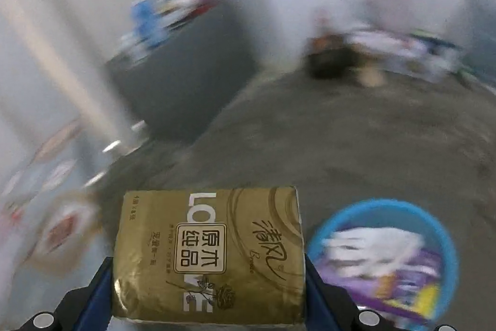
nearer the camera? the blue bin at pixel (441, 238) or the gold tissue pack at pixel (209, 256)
The gold tissue pack

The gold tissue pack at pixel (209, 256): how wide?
4.5 centimeters

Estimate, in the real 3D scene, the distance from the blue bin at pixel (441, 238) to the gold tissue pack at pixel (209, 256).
42.8 centimeters

